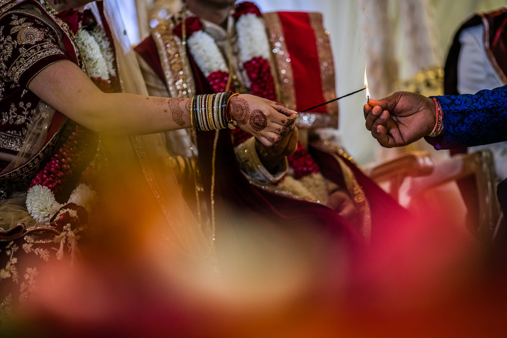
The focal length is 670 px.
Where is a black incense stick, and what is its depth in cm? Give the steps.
Pixel: (333, 100)
Edges: (300, 112), (365, 88)
Span in the image = √((365 − 300)² + (112 − 88)²) = 69 px
Actual span ≈ 11.5 cm
Distance from the camera = focal length × actual span ÷ span in the image = 670 × 11.5 ÷ 69 = 111.7 cm
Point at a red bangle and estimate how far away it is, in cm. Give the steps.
Pixel: (437, 120)
Edges: (436, 99), (436, 136)
Span in the image = 136 − 99 = 37 px
Actual span ≈ 6.9 cm
Distance from the camera = focal length × actual span ÷ span in the image = 670 × 6.9 ÷ 37 = 124.9 cm
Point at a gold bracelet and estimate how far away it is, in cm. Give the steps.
Pixel: (231, 120)
Edges: (230, 95), (231, 130)
Span in the image = √((231 − 230)² + (130 − 95)²) = 35 px
Actual span ≈ 6.4 cm
Distance from the camera = focal length × actual span ÷ span in the image = 670 × 6.4 ÷ 35 = 122.5 cm
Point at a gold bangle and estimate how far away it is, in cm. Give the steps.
Pixel: (210, 111)
Edges: (208, 95), (211, 129)
Span in the image = √((211 − 208)² + (129 − 95)²) = 34 px
Actual span ≈ 6.2 cm
Distance from the camera = focal length × actual span ÷ span in the image = 670 × 6.2 ÷ 34 = 122.2 cm
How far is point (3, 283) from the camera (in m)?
1.145
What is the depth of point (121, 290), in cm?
122.4
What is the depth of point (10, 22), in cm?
122.0
